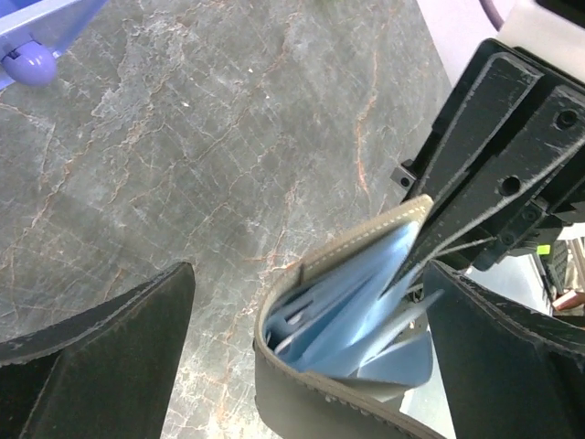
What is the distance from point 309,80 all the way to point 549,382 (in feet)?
1.10

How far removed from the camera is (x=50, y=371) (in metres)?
0.07

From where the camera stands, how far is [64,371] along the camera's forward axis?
0.07 m

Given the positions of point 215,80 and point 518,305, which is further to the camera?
point 215,80

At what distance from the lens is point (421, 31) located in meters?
0.57

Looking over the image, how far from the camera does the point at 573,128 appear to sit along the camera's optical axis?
145 millimetres

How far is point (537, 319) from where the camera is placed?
0.283 feet

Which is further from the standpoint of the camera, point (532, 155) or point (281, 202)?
point (281, 202)

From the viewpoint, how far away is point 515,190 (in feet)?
0.52

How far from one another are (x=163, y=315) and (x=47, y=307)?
111 millimetres

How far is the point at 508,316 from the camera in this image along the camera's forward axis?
87 mm

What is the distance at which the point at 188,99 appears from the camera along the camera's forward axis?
0.879ft

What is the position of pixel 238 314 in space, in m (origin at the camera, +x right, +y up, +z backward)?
(-0.037, -0.065, -0.273)

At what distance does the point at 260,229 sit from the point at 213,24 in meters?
0.15

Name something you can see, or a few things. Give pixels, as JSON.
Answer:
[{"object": "holder", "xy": [322, 402]}]

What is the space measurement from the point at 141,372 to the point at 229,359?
0.17 metres

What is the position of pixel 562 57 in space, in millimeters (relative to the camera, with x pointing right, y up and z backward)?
(108, 65, -151)

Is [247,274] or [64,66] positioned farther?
[247,274]
